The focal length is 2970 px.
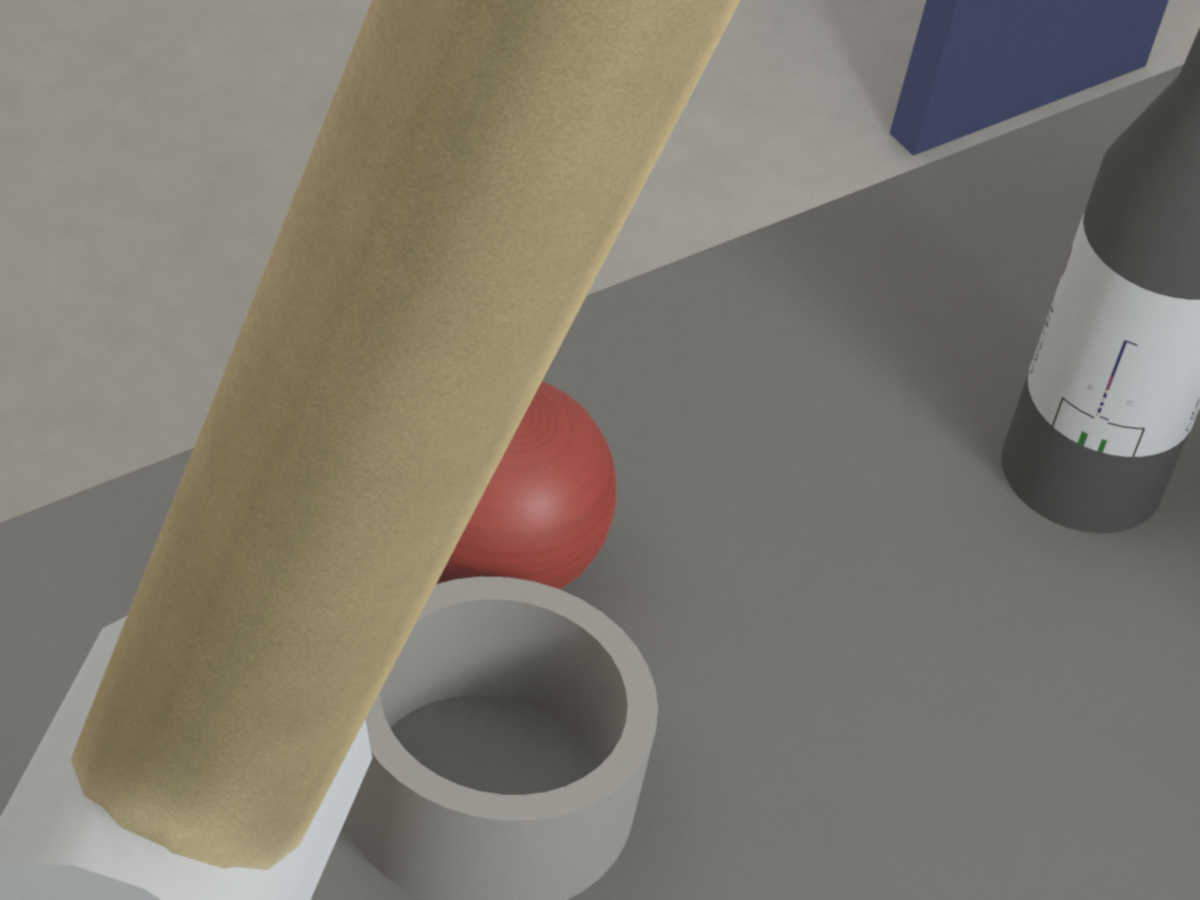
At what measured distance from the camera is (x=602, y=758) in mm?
945

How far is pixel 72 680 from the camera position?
0.944 m

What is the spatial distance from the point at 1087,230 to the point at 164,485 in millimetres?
321

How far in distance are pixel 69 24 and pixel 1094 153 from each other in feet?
4.692

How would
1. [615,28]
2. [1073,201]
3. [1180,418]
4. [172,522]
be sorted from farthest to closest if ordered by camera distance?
[1073,201]
[1180,418]
[172,522]
[615,28]

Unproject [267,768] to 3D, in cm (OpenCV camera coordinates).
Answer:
(-7.5, 7.2, 66.9)

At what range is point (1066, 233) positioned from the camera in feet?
3.823

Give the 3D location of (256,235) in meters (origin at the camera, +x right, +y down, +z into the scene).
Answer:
(-0.268, -0.167, 2.317)

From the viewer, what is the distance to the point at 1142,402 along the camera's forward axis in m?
1.006

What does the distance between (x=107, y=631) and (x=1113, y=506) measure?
16.51 inches

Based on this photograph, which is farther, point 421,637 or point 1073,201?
point 1073,201

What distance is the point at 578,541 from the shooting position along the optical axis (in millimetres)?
955

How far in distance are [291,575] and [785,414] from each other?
0.478 metres

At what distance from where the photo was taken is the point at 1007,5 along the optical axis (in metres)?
2.424

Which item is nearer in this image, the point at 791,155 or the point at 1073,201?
the point at 1073,201

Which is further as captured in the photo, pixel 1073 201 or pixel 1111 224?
pixel 1073 201

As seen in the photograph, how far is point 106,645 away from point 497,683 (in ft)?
0.746

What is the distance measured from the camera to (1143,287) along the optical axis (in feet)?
3.189

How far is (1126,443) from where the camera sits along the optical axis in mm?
1021

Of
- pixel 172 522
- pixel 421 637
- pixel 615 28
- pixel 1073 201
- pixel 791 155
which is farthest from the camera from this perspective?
pixel 791 155

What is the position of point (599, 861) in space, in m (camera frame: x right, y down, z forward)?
(0.000, 0.126, 0.911)

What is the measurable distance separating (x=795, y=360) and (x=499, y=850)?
28.0 cm

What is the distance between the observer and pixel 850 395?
108.5 centimetres
